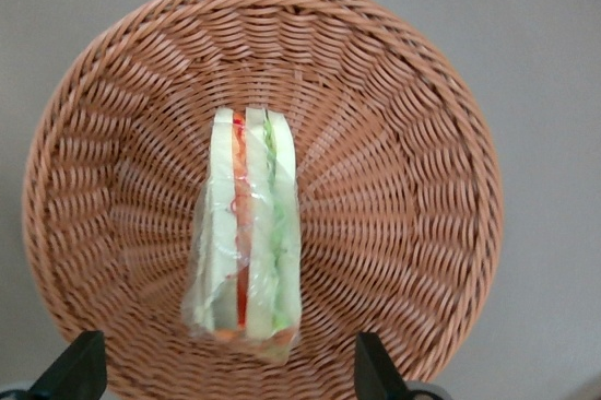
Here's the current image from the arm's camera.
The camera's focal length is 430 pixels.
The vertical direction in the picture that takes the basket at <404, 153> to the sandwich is down.
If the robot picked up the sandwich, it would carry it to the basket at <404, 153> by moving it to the right in the frame.
